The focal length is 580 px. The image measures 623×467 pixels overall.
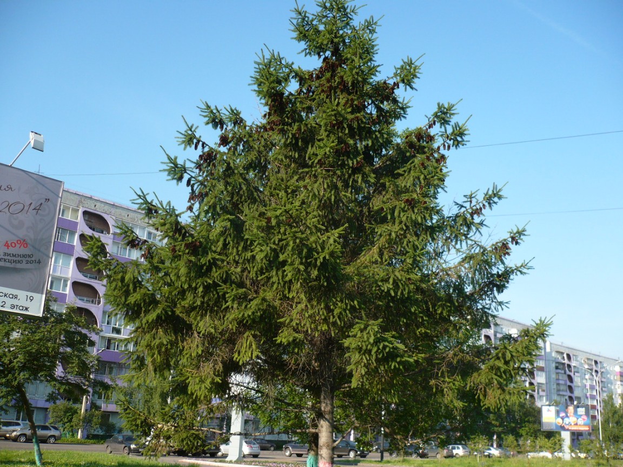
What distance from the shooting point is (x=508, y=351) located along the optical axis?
445 inches

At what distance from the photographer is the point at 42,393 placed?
2098 inches

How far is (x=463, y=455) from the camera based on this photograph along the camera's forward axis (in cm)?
4578

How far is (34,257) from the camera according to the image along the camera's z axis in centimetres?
1239

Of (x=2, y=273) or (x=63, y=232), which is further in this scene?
(x=63, y=232)

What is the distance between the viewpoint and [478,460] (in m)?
31.8

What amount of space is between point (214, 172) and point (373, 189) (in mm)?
3743

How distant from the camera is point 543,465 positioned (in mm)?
27516

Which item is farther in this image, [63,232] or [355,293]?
[63,232]

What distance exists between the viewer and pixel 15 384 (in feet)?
62.8

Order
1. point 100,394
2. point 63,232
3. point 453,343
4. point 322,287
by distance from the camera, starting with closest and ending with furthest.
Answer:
point 322,287 → point 453,343 → point 100,394 → point 63,232

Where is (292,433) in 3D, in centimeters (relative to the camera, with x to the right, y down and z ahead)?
(-49, 514, 1491)

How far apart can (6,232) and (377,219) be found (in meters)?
8.02

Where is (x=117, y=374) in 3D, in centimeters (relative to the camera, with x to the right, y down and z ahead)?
(-1963, 1428, 5866)

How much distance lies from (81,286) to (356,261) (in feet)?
169

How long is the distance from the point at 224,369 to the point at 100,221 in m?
53.8

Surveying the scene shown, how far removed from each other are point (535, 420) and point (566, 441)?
31.3 meters

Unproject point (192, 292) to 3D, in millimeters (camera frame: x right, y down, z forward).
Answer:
(-2355, 1164, 11523)

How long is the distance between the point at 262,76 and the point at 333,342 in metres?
6.01

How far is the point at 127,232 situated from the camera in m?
11.7

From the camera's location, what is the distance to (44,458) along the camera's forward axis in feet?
72.8

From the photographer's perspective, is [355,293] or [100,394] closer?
[355,293]

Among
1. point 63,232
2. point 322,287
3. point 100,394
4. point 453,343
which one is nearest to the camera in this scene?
point 322,287
